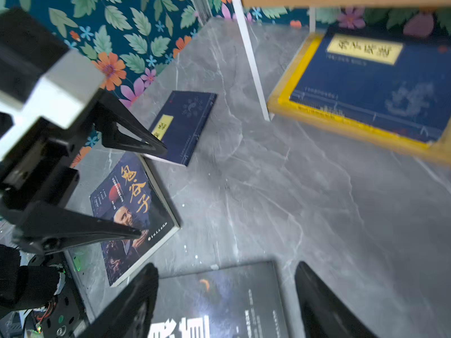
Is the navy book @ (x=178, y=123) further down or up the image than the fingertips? up
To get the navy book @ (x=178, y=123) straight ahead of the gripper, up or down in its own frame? down
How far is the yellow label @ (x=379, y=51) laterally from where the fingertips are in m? 0.225 right
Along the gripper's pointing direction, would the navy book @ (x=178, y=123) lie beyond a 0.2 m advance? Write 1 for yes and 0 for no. 1
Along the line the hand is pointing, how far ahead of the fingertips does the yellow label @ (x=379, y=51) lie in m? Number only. 0.246
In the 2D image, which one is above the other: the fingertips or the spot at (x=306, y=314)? the fingertips
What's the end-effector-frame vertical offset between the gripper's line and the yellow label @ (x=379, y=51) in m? 0.099 up
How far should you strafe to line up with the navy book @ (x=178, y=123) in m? 0.101 left
